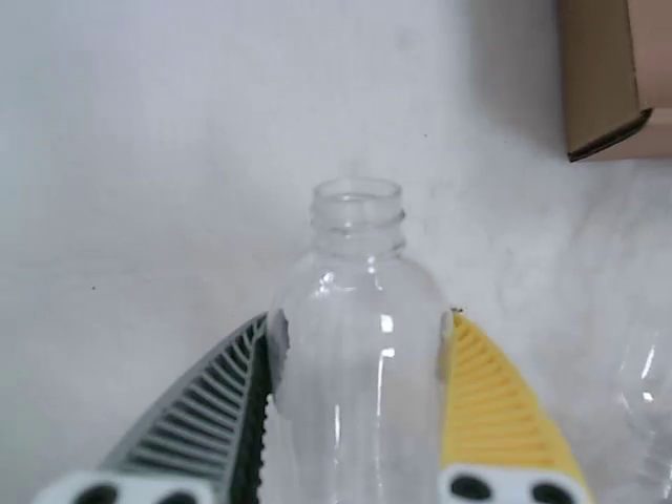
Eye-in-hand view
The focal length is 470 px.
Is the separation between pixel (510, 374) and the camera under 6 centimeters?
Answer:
no
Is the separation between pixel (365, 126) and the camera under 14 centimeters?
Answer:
no
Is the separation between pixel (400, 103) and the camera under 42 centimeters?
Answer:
yes
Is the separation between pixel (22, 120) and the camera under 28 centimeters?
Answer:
yes
